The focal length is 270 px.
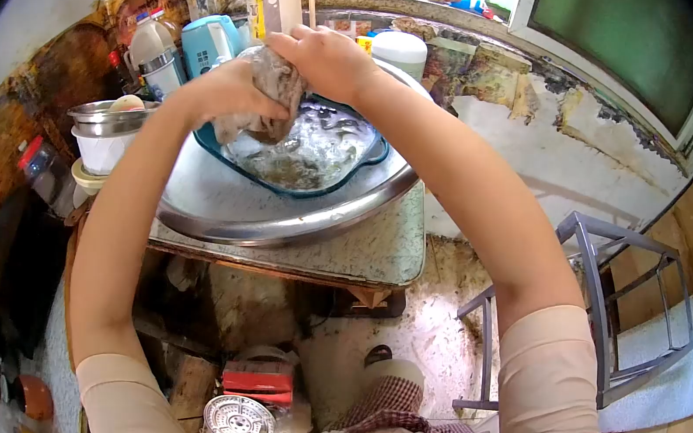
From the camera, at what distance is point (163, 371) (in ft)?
1.86

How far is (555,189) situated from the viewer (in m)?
0.80

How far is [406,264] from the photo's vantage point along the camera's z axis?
0.33m

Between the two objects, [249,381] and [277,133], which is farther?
[249,381]

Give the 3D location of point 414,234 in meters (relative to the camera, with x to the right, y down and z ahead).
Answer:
(0.092, 0.023, 0.359)

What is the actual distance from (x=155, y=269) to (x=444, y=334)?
118.8 centimetres

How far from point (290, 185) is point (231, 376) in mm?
592

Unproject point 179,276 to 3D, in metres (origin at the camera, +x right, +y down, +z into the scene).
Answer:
(-0.633, 0.214, 0.857)

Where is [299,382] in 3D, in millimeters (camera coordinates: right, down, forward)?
(-171, 598, 830)

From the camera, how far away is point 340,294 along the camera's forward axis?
91.4 cm

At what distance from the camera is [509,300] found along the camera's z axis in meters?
0.17

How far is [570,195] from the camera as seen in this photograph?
78.7cm

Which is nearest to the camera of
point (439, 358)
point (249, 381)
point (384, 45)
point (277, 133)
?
point (277, 133)

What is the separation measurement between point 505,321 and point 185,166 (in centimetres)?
40.7

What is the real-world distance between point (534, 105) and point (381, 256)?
2.215 feet

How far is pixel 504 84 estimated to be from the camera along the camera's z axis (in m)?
0.57

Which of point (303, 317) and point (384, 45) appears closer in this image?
point (384, 45)

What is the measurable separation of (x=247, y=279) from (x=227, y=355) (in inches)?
14.37

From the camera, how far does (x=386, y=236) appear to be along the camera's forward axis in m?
0.36

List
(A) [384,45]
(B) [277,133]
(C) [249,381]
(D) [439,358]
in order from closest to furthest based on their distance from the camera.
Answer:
(B) [277,133]
(A) [384,45]
(C) [249,381]
(D) [439,358]

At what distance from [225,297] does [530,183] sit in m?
1.30

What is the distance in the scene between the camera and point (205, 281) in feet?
3.32
